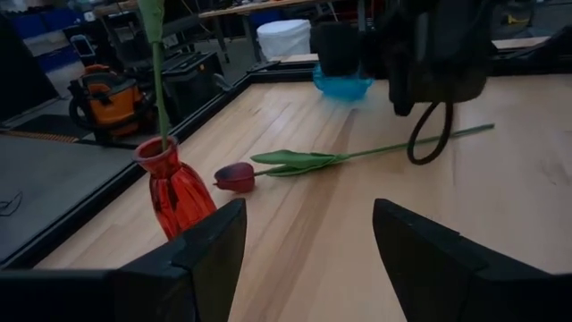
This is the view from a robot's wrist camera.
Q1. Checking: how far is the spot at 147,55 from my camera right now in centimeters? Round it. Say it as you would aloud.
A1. Three hundred twenty-three centimetres.

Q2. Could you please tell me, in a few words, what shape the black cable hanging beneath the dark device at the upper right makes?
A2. A curved loop

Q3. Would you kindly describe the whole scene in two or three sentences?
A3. A light wooden tabletop with a dark raised edge holds a red vase with a green stem in it, a dark red tulip and a blue translucent item towards the back. Dark gripper fingers reach in from the bottom, and a blurry dark device with a cable is at the upper right. Behind the table is a workshop-like room with a grey floor, an orange and black machine and a white container.

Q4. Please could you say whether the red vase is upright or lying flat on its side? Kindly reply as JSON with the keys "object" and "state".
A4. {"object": "red vase", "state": "upright"}

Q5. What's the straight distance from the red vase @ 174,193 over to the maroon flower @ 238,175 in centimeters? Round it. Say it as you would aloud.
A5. Nine centimetres.

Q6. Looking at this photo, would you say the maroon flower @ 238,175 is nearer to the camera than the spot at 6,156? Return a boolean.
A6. True

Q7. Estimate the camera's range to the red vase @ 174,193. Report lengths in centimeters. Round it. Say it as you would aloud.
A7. Twenty-four centimetres.

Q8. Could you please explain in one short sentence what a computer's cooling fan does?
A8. It moves air through the computer to carry heat away from its parts.

